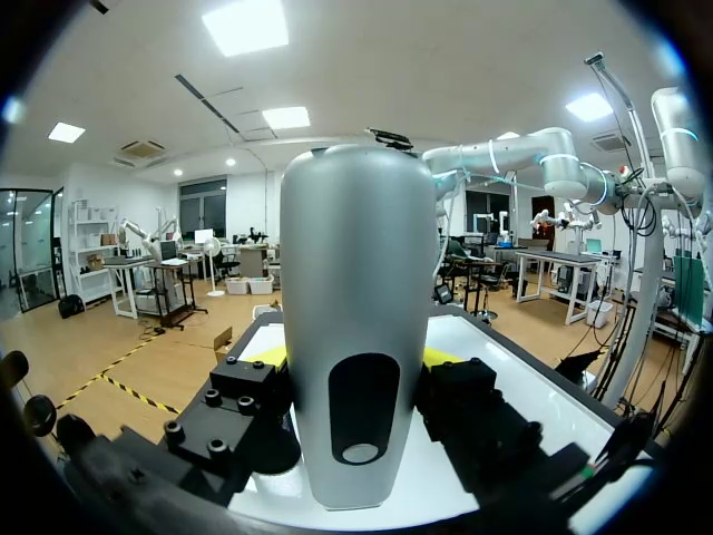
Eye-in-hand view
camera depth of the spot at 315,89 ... 2130 mm
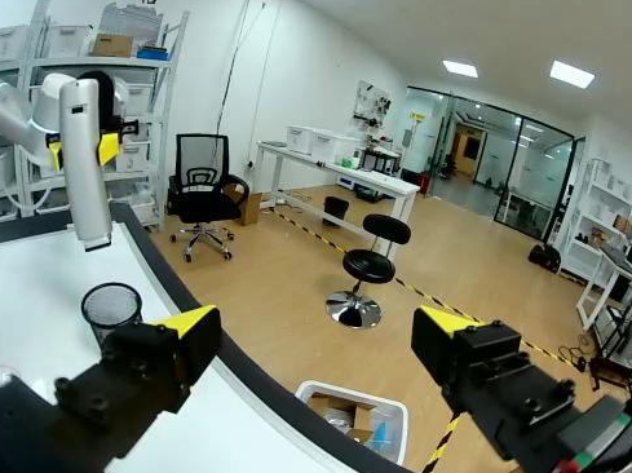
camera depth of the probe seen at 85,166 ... 198 mm
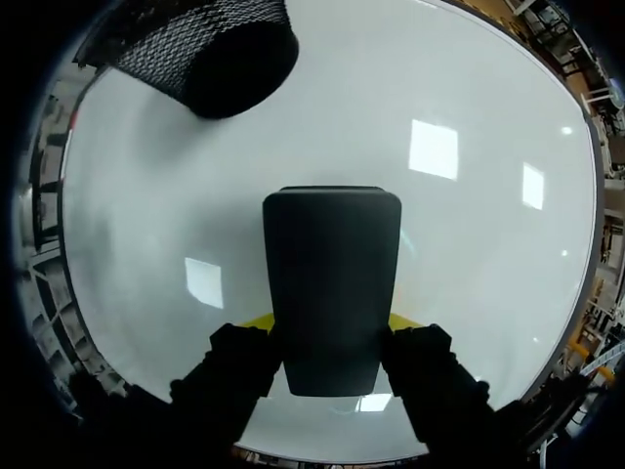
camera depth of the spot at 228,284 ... 113 mm
